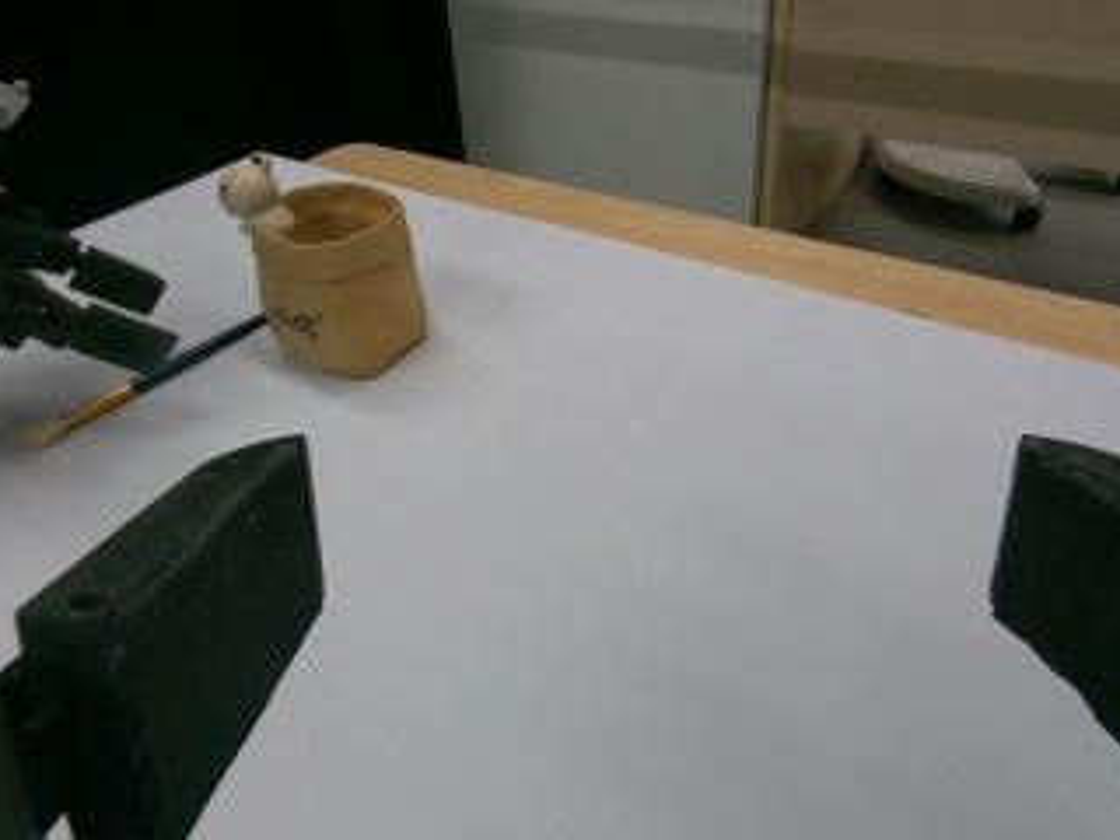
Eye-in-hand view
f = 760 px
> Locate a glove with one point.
no glove visible
> Locate the brush and estimate the distance from the camera (millimeters).
(141,386), 393 millimetres
> Point to a pot.
(344,278)
